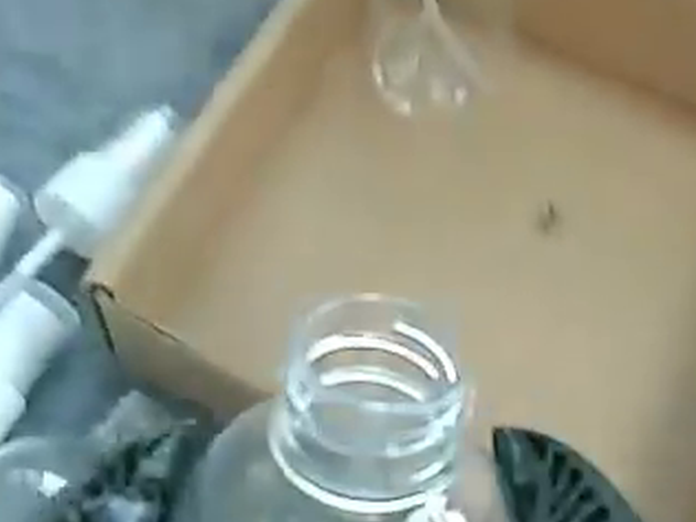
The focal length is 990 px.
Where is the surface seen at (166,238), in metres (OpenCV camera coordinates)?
(-0.041, -0.005, 0.228)

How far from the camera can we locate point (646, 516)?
0.238 m

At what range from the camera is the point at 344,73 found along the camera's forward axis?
0.290 metres

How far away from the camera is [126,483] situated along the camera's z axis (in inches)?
4.25

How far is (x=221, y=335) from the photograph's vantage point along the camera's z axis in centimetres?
25.2

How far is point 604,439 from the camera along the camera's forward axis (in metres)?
0.246

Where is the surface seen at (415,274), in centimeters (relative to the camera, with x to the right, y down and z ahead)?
(1.8, 0.4, 26.4)

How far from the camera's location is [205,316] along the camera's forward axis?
255mm

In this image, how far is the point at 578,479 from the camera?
0.364 feet

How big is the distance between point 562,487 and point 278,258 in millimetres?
162

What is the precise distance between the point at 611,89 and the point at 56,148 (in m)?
0.161

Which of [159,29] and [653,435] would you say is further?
[159,29]

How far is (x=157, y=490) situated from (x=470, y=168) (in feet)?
0.613

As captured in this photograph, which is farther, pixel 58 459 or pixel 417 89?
pixel 417 89

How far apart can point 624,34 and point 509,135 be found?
0.043m

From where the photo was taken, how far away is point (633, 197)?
278 mm

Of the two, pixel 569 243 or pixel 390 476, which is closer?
pixel 390 476

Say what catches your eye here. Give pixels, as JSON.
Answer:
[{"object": "uncapped bottle", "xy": [362, 388]}]
